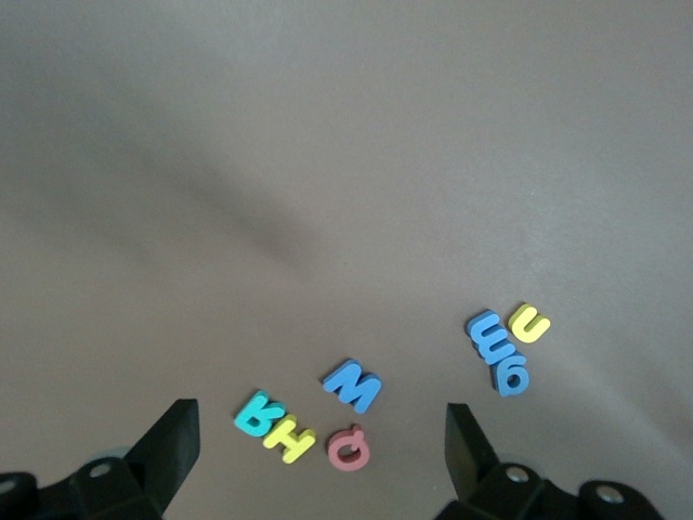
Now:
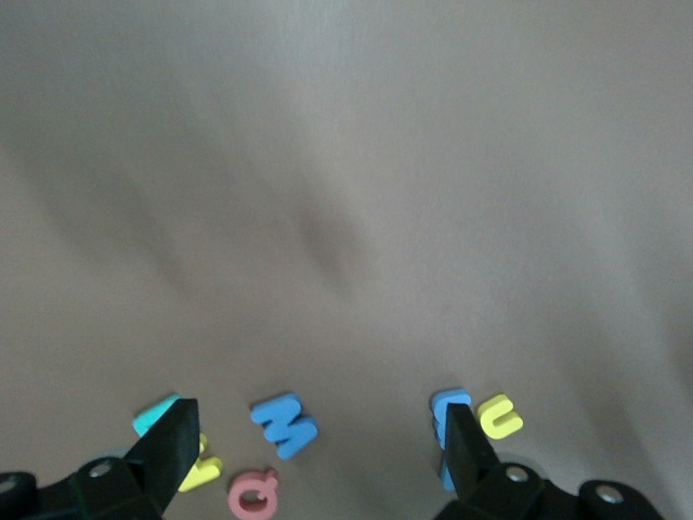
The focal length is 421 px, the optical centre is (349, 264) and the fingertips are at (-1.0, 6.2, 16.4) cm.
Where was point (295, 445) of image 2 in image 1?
[366, 400]
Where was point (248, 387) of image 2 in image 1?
[313, 365]
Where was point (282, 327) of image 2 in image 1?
[323, 309]
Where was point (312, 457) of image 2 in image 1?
[384, 405]
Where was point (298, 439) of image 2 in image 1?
[368, 394]
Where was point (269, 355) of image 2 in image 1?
[321, 335]
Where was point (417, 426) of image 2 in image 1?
[460, 352]
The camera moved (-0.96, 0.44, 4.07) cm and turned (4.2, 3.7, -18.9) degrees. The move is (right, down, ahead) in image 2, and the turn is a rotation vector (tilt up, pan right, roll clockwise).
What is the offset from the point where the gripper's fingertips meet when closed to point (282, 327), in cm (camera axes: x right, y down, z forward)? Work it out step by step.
Same point in image 1: (323, 309)
Lens distortion: small
With the camera's turn undone = (323, 309) rotated by (-4.2, -3.7, 18.9) degrees = (277, 325)
Parallax in x = 277 - 282 = -5 px, too small to triangulate
Depth ~ 25.6 cm
Right of the camera = (x - centre x) * depth / focal length = (282 - 349) * 25.6 / 421 = -4.1 cm
Down from the camera = (y - centre y) * depth / focal length = (327 - 264) * 25.6 / 421 = 3.8 cm
From the fingertips = (right, down, depth) - fingertips = (-4.1, 3.8, 25.6) - (-1.0, 6.2, 16.4) = (-3.1, -2.4, 9.2) cm
Between the fingers? no
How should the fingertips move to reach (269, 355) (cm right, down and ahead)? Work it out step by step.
Same point in image 1: (321, 335)
Lens distortion: small
With the camera's turn undone = (321, 335) rotated by (-4.2, -3.7, 18.9) degrees = (266, 350)
Parallax in y = 350 - 355 = -5 px, too small to triangulate
Depth ~ 26.0 cm
Right of the camera = (x - centre x) * depth / focal length = (269 - 349) * 26.0 / 421 = -4.9 cm
Down from the camera = (y - centre y) * depth / focal length = (355 - 264) * 26.0 / 421 = 5.6 cm
From the fingertips = (right, down, depth) - fingertips = (-4.9, 5.6, 26.0) - (-1.0, 6.2, 16.4) = (-3.9, -0.6, 9.6) cm
Between the fingers? no
